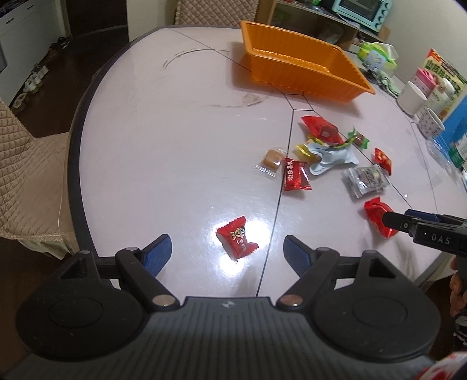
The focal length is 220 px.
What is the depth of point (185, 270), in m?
0.201
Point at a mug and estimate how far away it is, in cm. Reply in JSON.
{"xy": [407, 104], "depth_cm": 45.8}
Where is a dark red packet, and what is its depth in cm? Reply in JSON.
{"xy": [375, 209], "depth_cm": 24.9}
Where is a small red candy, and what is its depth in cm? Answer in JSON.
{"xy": [232, 232], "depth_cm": 21.2}
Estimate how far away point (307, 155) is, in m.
0.288
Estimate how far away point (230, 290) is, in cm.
19.9
